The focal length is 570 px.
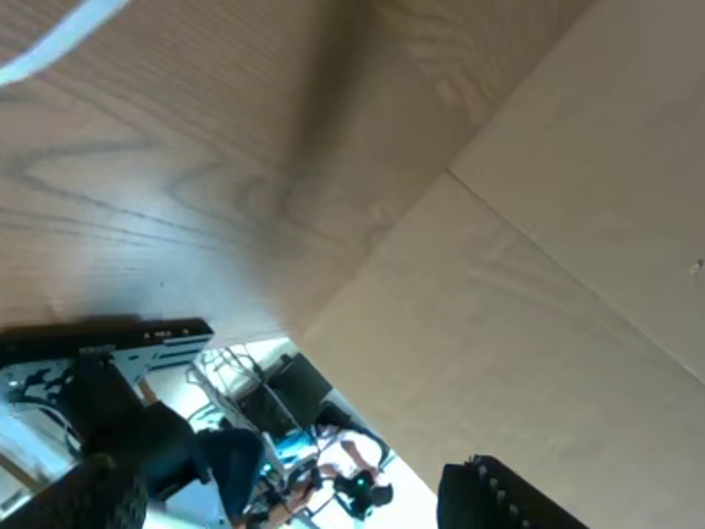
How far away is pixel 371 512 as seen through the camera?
2.962 metres

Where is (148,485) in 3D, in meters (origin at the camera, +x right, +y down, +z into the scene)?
(-0.162, 0.176, 0.433)

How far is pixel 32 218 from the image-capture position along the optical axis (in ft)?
1.210

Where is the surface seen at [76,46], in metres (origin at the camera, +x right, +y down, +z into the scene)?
(-0.153, -0.121, 0.306)

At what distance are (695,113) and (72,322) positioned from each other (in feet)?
2.762

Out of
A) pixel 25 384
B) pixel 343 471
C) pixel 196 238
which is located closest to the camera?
pixel 25 384

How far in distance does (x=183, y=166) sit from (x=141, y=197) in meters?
0.042

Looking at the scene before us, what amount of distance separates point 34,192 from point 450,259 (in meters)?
0.696

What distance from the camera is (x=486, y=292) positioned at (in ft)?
3.038

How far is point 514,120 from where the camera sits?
91.8 centimetres

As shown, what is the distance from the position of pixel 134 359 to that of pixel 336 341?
1.589 ft

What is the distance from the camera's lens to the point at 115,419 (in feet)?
1.537

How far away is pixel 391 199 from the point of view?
0.874 metres

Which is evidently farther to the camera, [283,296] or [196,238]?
[283,296]

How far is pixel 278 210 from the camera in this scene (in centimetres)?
62.9

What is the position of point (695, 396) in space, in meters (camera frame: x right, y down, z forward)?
(0.467, 0.182, 0.822)

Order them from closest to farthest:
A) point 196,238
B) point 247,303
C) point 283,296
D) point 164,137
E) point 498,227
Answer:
point 164,137
point 196,238
point 247,303
point 283,296
point 498,227

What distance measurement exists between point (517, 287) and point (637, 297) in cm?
16.1

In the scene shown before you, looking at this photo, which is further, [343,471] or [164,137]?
[343,471]

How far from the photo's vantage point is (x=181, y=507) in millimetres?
448

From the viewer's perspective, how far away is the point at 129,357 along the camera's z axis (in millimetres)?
567

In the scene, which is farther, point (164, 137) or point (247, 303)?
point (247, 303)

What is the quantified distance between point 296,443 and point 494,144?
2.764m
